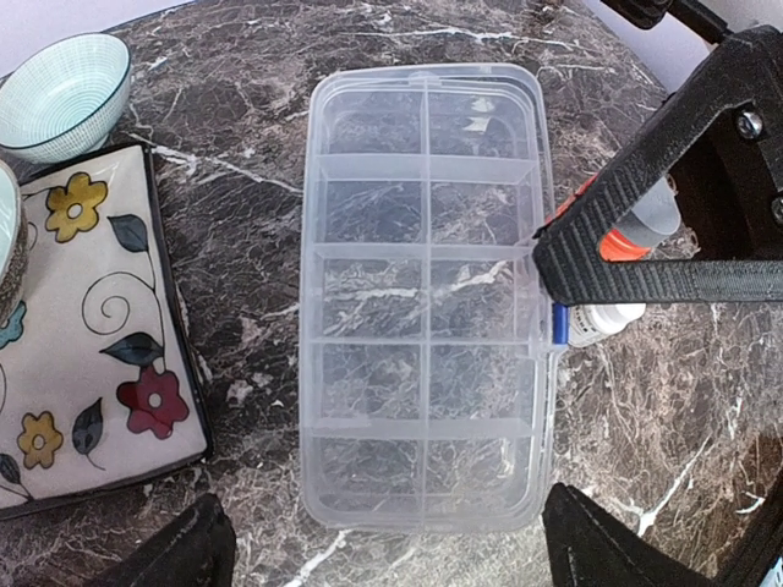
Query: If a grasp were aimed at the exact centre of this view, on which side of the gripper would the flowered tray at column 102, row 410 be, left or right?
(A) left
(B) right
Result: A
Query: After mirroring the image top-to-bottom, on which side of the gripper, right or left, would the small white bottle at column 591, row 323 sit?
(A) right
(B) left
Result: A
